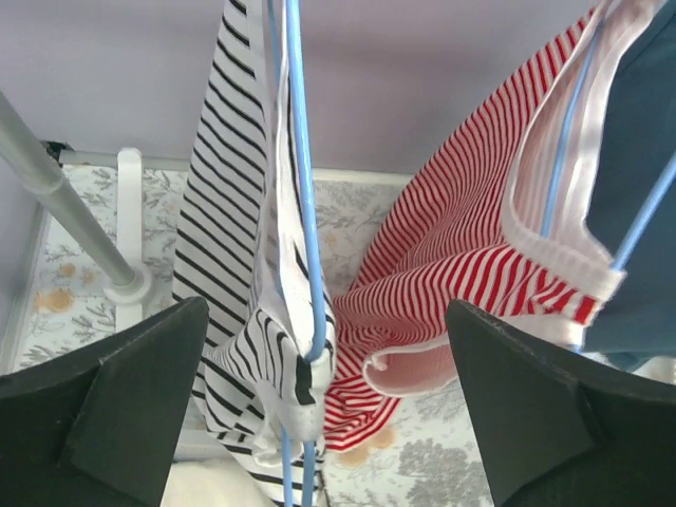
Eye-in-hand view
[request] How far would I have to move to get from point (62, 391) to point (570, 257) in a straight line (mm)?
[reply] Around 200 mm, point to point.
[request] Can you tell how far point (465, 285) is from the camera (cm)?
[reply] 26 cm, roughly.
